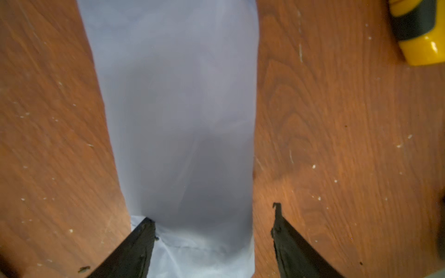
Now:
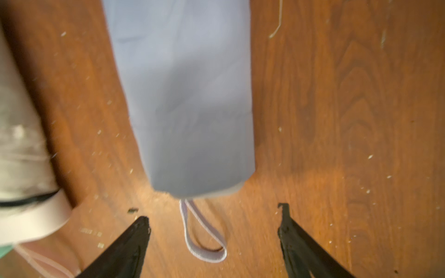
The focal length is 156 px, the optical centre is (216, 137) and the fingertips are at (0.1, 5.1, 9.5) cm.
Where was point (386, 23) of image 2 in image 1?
[300, 37]
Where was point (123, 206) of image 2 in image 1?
[72, 267]
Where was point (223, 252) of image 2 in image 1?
out of view
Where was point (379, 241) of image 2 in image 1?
[340, 240]
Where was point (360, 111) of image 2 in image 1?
[295, 125]
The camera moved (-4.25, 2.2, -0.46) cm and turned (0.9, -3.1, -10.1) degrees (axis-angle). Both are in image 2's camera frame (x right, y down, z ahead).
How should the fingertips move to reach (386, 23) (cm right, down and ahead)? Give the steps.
Match in image 1: (300, 37)
Lens distortion: small
Corrected for the turn = (300, 37) rotated by (-0.9, 3.1, 10.1) degrees = (327, 54)
Disparity in x = 327 - 386 = -59 px
Pixels from centre = 327 - 216 = 111 px
Depth = (focal length * move right - pixels from centre * move ahead) / disparity = (156 * (-4.25) - 111 * (-0.46)) / (-59) = (-663 - (-51.06)) / (-59) = -611.94 / (-59) = 10.4 cm
Right of the camera ~ 11.4 cm
Down from the camera ~ -7.1 cm
From the fingertips = (right, down, depth) - fingertips = (11.4, -7.1, 10.4) - (0.1, 5.1, 9.5) = (11.3, -12.2, 0.9) cm
Between the fingers? no
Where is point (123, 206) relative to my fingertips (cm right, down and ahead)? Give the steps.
Match in image 1: (72, 267)
Lens distortion: small
Corrected for the turn = (72, 267) rotated by (-0.9, 3.1, 10.1) degrees = (66, 239)
Disparity in x = 66 - 123 = -57 px
Pixels from centre = 66 - 216 = -150 px
Depth = (focal length * move right - pixels from centre * move ahead) / disparity = (156 * (-4.25) - (-150) * (-0.46)) / (-57) = (-663 - 69) / (-57) = -732 / (-57) = 12.8 cm
Right of the camera ~ -7.7 cm
Down from the camera ~ 5.3 cm
From the fingertips = (right, down, depth) - fingertips = (-7.7, 5.3, 12.8) - (0.1, 5.1, 9.5) = (-7.8, 0.2, 3.3) cm
Between the fingers? no
